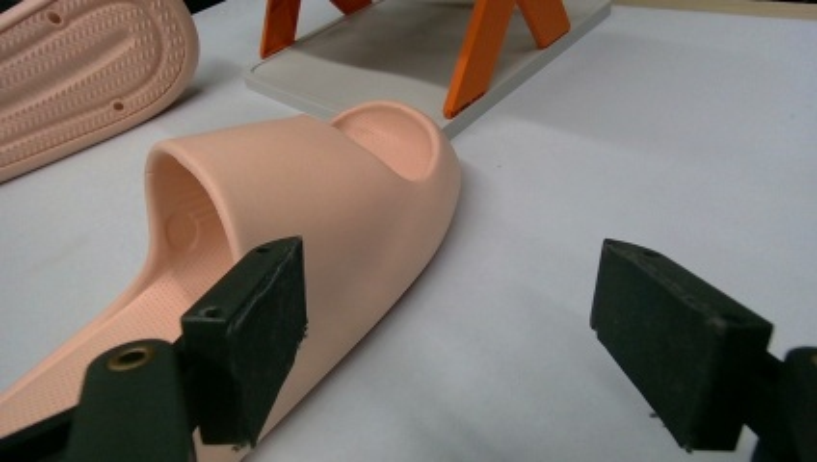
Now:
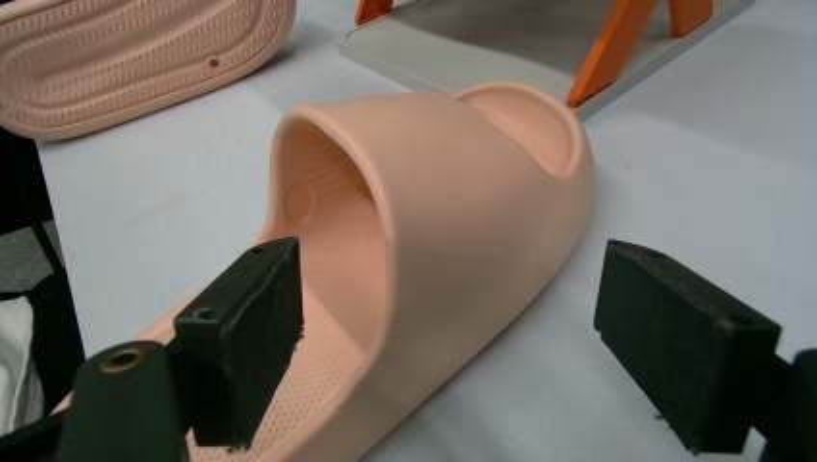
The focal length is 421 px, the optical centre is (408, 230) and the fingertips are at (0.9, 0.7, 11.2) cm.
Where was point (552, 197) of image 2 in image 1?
[407, 200]
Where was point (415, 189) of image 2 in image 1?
[261, 207]
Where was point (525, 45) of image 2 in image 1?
[413, 65]
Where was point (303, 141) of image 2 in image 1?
[175, 173]
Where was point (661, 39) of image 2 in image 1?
[528, 50]
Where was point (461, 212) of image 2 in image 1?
[311, 223]
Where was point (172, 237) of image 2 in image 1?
[74, 280]
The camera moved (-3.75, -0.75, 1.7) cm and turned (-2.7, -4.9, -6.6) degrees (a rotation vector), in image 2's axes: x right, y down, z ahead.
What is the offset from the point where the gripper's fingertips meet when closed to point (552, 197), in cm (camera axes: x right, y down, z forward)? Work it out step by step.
Match in image 1: (407, 200)
Lens distortion: small
Corrected for the turn = (407, 200) rotated by (2.7, 4.9, 6.6) degrees = (448, 182)
Shift in x = 448 - 552 = -104 px
Pixels from centre = 448 - 408 = 40 px
Depth = (focal length * move right - pixels from centre * move ahead) / shift = (421 * (-3.75) - 40 * 1.7) / (-104) = (-1578.75 - 68) / (-104) = -1646.75 / (-104) = 15.8 cm
Right of the camera = (x - centre x) * depth / focal length = (552 - 408) * 15.8 / 421 = 5.4 cm
Down from the camera = (y - centre y) * depth / focal length = (197 - 230) * 15.8 / 421 = -1.2 cm
From the fingertips = (right, down, depth) - fingertips = (5.4, -1.2, 15.8) - (0.9, 0.7, 11.2) = (4.5, -1.9, 4.6) cm
Between the fingers? no
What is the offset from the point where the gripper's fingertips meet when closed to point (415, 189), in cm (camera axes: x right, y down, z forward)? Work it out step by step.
Match in image 1: (261, 207)
Lens distortion: small
Corrected for the turn = (261, 207) rotated by (2.7, 4.9, 6.6) degrees = (304, 174)
Shift in x = 304 - 415 = -111 px
Pixels from centre = 304 - 408 = -104 px
Depth = (focal length * move right - pixels from centre * move ahead) / shift = (421 * (-3.75) - (-104) * 1.7) / (-111) = (-1578.75 - (-176.8)) / (-111) = -1401.95 / (-111) = 12.6 cm
Right of the camera = (x - centre x) * depth / focal length = (415 - 408) * 12.6 / 421 = 0.2 cm
Down from the camera = (y - centre y) * depth / focal length = (189 - 230) * 12.6 / 421 = -1.2 cm
From the fingertips = (right, down, depth) - fingertips = (0.2, -1.2, 12.6) - (0.9, 0.7, 11.2) = (-0.7, -1.9, 1.4) cm
Between the fingers? no
